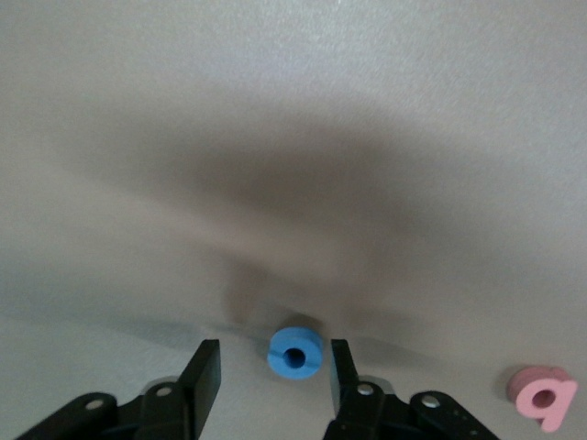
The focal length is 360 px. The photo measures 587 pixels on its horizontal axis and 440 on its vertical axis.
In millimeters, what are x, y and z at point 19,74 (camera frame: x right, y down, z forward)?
(-99, -54, 126)

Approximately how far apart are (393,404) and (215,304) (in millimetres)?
84

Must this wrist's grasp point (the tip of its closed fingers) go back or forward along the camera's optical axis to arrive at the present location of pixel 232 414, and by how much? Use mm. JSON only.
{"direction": "forward", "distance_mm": 19}

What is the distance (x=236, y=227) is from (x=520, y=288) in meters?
0.12

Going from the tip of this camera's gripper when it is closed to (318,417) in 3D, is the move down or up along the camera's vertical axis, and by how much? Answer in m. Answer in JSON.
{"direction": "down", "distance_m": 0.037}

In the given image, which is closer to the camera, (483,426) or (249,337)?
(483,426)

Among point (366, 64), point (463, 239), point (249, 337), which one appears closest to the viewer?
point (366, 64)

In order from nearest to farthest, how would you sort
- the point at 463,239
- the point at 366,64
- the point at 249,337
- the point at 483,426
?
the point at 483,426
the point at 366,64
the point at 463,239
the point at 249,337

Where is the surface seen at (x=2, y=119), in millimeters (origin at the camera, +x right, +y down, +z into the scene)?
(-110, -39, 133)

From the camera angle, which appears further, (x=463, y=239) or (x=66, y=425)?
(x=463, y=239)

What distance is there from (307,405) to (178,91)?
0.16 metres

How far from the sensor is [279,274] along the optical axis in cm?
15.2

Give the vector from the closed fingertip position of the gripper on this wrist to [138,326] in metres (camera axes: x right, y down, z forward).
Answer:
(-0.063, -0.014, 0.001)

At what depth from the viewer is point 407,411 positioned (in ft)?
0.36

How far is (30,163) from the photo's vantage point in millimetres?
138

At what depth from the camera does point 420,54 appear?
0.12 metres

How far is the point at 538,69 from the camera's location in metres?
0.12

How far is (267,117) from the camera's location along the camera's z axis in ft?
0.42

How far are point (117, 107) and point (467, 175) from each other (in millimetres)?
132

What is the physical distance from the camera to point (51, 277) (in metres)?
0.16

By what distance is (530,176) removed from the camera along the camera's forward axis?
0.435ft

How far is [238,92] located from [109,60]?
46mm

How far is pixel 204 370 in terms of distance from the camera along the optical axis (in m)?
0.14

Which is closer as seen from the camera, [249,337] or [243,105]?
[243,105]

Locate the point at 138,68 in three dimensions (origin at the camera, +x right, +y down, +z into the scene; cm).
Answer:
(-5.6, -5.5, 12.4)

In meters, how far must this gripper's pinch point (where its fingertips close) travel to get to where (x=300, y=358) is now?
0.01

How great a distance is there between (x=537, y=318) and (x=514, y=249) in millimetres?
38
